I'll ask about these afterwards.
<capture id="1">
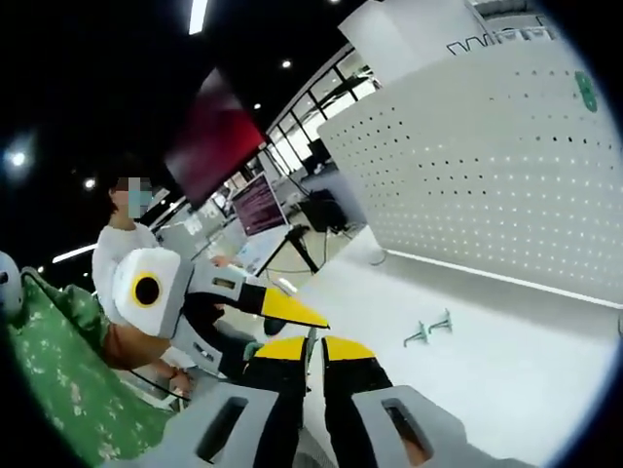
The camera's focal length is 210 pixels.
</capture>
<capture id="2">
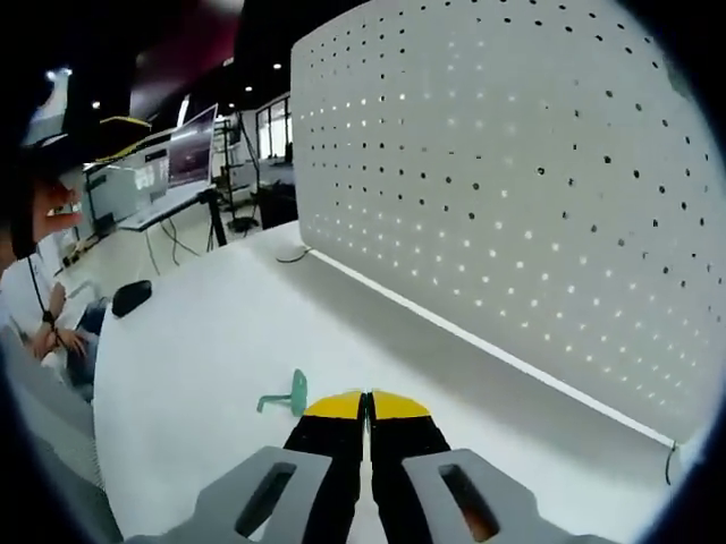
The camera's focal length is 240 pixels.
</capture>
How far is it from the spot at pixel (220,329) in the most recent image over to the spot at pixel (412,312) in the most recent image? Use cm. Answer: 23.3 centimetres
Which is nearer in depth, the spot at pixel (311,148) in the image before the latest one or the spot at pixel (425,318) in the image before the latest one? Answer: the spot at pixel (425,318) in the image before the latest one
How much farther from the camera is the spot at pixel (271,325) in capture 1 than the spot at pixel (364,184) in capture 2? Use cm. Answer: 25.8 centimetres
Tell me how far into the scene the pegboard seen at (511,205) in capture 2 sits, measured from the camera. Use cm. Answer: 15.4 centimetres
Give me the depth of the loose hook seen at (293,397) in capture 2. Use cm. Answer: 16.5 centimetres
